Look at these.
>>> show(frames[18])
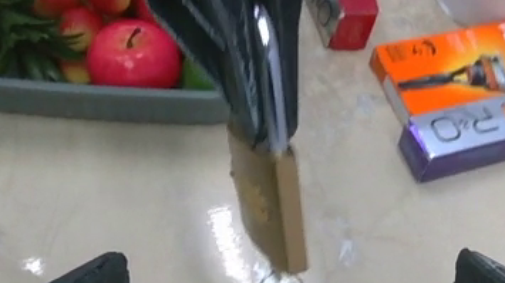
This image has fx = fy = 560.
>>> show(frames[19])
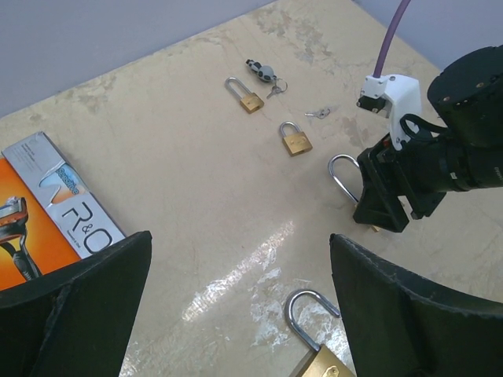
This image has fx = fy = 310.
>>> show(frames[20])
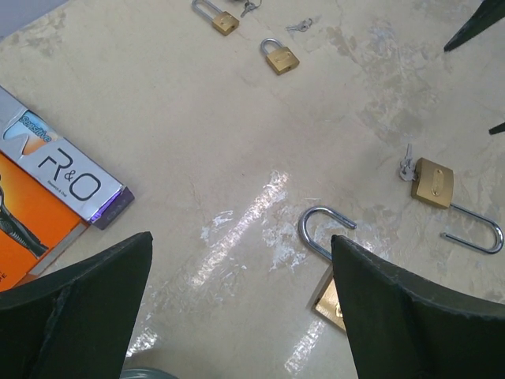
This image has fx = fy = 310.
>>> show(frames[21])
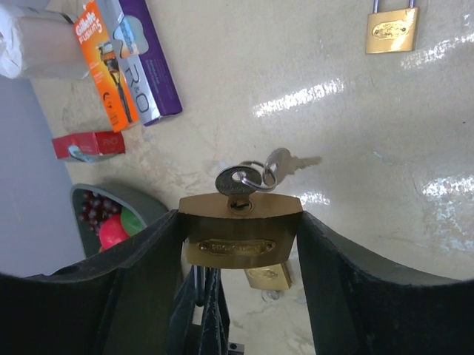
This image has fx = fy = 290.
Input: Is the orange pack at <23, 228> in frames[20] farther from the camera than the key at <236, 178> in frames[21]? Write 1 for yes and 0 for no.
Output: 1
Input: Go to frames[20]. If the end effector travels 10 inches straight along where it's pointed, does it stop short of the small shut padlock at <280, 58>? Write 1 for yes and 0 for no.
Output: 1
